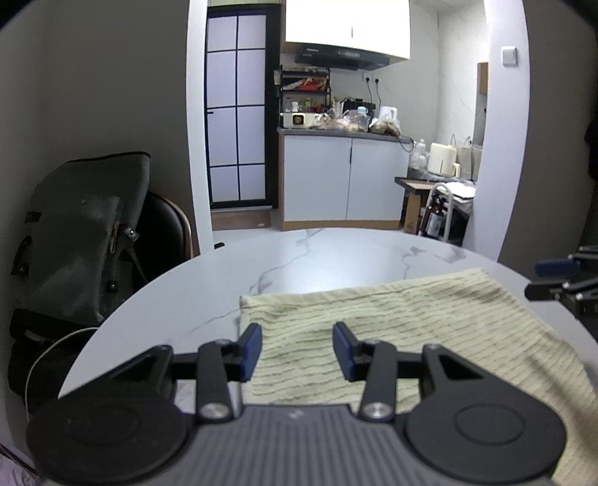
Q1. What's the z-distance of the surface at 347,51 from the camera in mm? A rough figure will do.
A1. It's about 1576 millimetres away.

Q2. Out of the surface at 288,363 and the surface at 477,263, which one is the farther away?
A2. The surface at 477,263 is further away.

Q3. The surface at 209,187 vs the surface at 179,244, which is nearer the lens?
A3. The surface at 179,244, by the look of it.

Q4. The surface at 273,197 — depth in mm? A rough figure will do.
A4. Roughly 2511 millimetres.

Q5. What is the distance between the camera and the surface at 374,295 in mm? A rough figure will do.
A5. About 281 millimetres.

